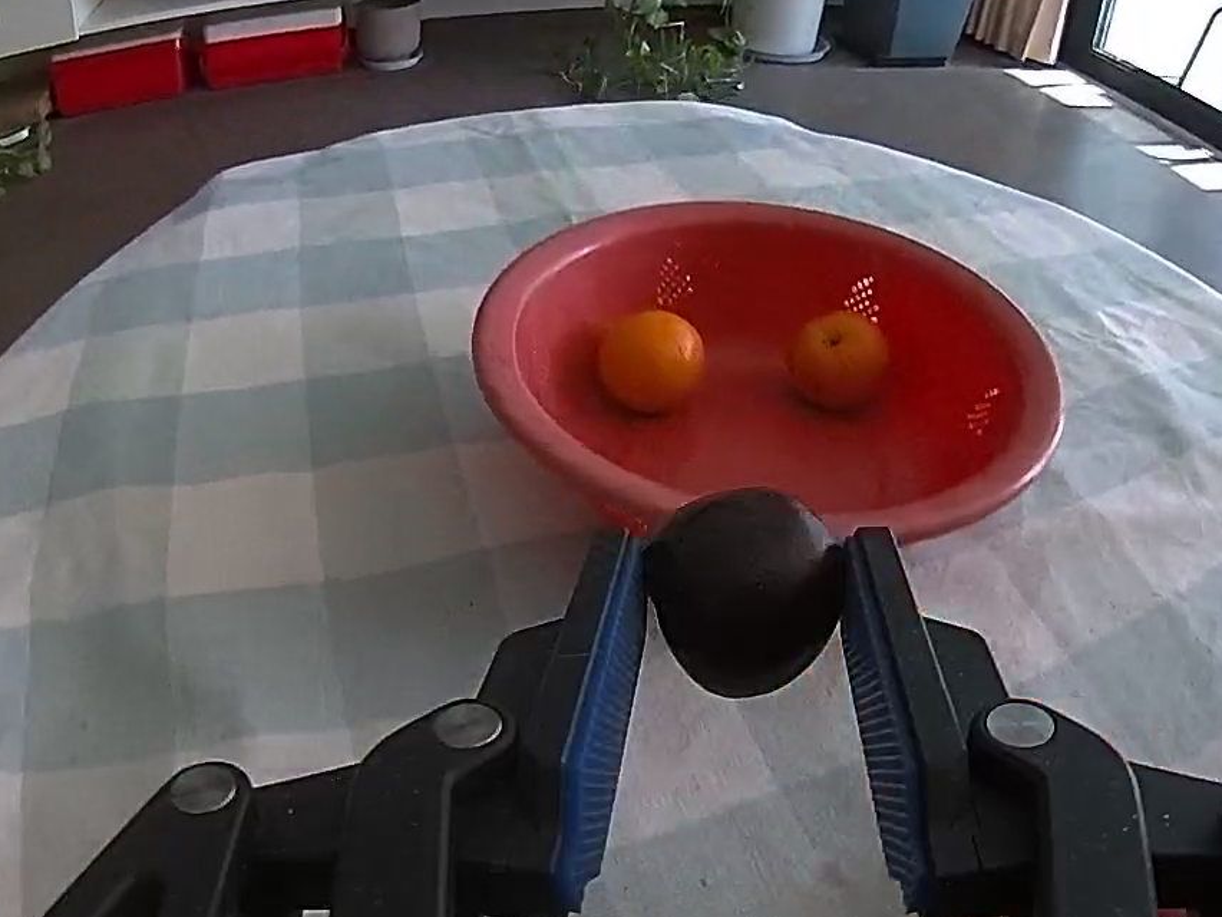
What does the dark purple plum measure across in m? 0.027 m
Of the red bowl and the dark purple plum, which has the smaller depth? the dark purple plum
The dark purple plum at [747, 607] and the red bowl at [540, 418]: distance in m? 0.146 m
